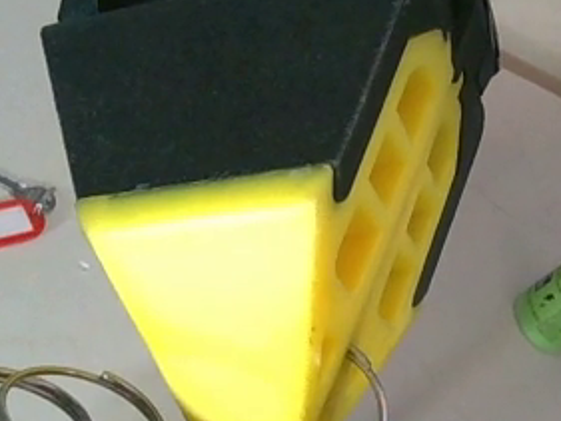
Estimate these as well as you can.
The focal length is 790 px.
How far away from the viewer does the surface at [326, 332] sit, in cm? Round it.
10
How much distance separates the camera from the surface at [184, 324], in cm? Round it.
10
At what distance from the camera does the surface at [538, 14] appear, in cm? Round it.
78
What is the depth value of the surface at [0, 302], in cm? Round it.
36
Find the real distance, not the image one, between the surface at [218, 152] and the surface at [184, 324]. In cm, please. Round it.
2
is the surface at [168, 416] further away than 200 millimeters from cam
Yes
